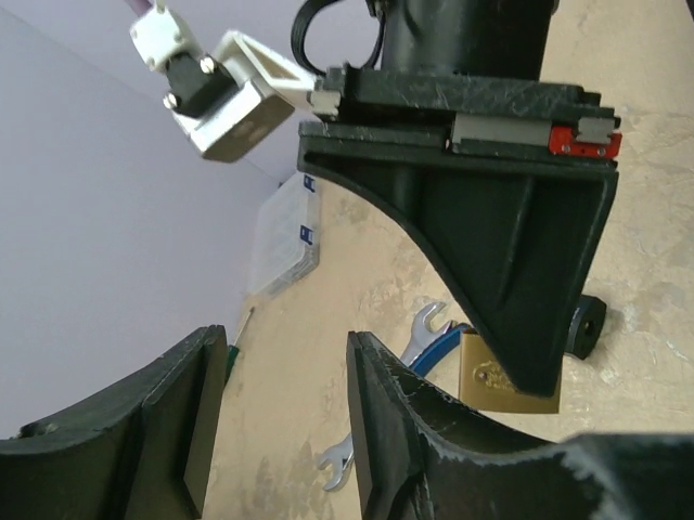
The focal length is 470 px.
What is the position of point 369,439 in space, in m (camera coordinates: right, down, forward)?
(0.005, 0.038, 0.099)

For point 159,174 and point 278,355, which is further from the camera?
point 159,174

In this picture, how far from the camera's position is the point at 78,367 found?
63.8 centimetres

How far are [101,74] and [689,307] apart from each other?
34.93 inches

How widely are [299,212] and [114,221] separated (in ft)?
1.004

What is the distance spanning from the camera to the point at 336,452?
491 millimetres

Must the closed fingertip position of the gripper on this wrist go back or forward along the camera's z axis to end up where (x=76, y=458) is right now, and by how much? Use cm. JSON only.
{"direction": "back", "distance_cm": 9.6}

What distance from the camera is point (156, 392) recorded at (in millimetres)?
87

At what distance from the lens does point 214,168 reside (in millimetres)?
898

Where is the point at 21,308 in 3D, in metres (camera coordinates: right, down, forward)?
(-0.455, 0.067, 0.611)

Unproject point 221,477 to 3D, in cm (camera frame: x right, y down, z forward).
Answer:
(-17.7, 30.7, 64.0)

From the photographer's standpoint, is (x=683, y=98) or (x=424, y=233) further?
(x=683, y=98)

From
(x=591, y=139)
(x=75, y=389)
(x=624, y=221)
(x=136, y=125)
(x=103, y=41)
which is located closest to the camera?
(x=591, y=139)

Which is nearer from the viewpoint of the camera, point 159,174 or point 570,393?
point 570,393

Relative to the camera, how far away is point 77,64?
0.766 metres

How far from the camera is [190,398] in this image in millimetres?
100

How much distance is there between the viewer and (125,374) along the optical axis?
67.8 cm

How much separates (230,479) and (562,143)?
2.051 ft

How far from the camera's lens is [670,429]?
29.8 cm

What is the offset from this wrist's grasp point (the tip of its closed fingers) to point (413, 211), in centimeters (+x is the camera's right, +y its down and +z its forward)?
(4.2, -4.2, 1.5)

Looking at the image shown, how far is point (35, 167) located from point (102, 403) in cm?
75.3

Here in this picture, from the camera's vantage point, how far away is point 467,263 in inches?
6.54

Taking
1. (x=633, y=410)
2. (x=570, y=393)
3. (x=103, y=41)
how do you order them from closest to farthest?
(x=633, y=410)
(x=570, y=393)
(x=103, y=41)

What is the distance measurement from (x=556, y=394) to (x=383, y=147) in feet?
0.367

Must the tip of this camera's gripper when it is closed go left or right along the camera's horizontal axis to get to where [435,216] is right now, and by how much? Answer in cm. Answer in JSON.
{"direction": "right", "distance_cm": 5.0}

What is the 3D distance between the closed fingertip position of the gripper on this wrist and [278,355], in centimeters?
54.2

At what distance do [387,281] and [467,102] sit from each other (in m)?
0.427
